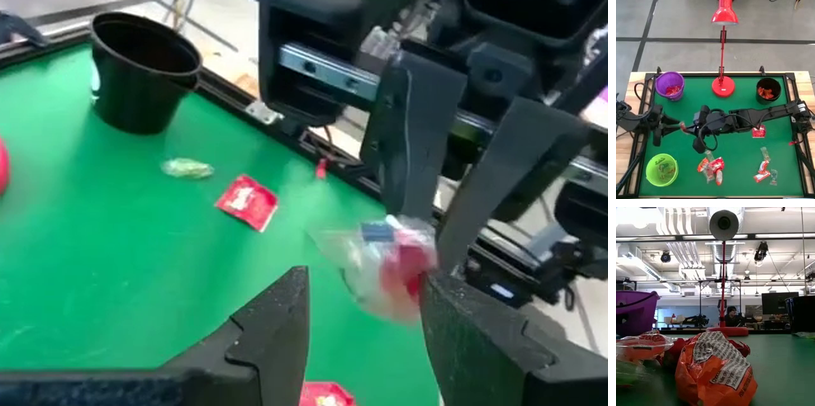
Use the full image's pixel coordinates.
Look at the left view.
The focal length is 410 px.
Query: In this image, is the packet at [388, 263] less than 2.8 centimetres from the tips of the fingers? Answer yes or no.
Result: yes
